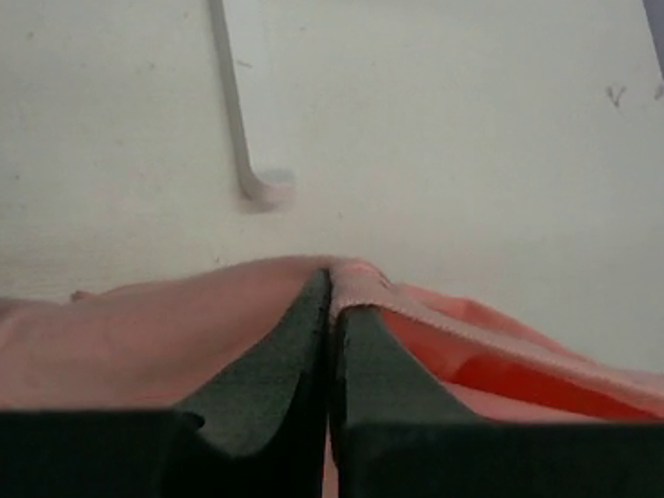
Estimate the camera's range to the point at (493, 201).
A) 1.119 m
B) 0.606 m
C) 2.067 m
D) 0.328 m
B
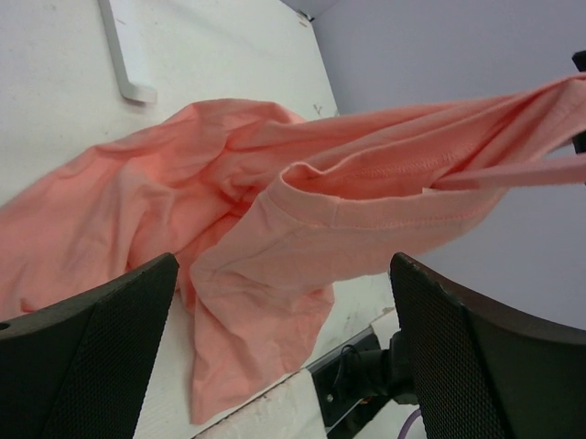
Estimate the camera's range to the point at (276, 210).
A) 0.150 m
B) 0.357 m
C) 0.232 m
C
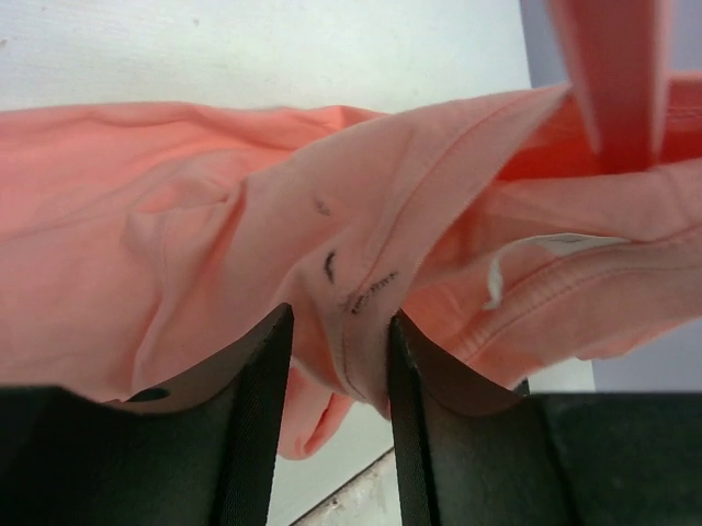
Estimate the camera's range to the point at (449, 88).
A) 0.443 m
B) 0.203 m
A
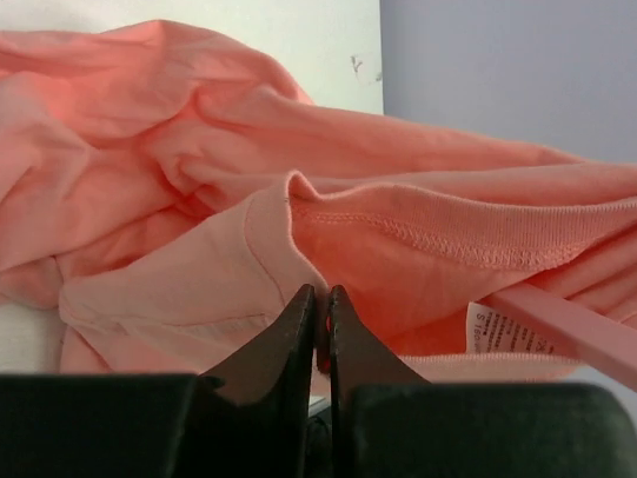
Estimate the camera's range to the point at (244, 28).
A) 0.451 m
B) 0.230 m
C) 1.740 m
D) 0.886 m
A
